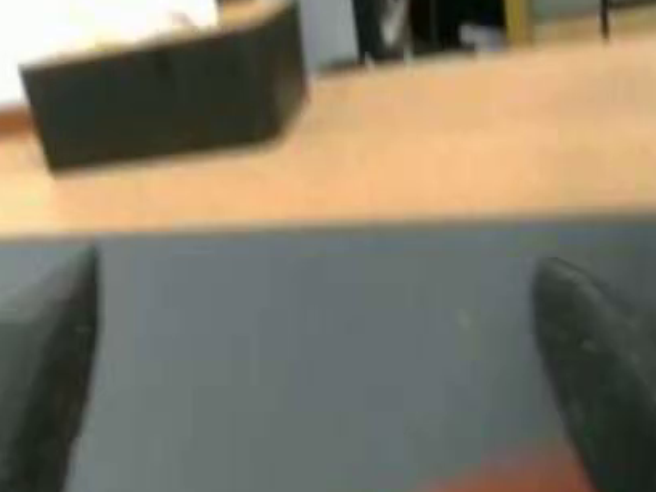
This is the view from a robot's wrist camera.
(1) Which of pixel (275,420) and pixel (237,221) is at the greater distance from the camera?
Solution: Pixel (237,221)
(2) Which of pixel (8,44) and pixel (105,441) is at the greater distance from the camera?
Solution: Pixel (8,44)
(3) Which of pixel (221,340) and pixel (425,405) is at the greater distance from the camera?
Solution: Pixel (221,340)
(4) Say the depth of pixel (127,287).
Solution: Approximately 0.490 m
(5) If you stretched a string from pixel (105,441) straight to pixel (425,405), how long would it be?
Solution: Approximately 0.151 m
